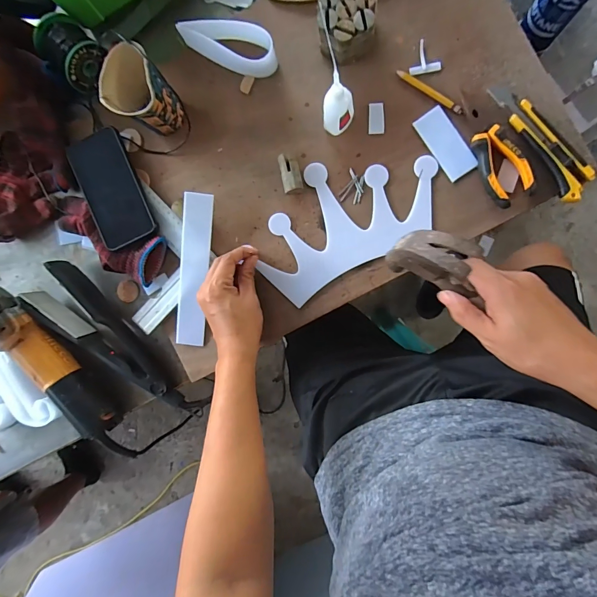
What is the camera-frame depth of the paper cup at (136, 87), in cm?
46.9
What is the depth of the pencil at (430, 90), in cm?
46.1
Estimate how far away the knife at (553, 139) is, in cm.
43.7
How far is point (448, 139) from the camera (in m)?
0.463
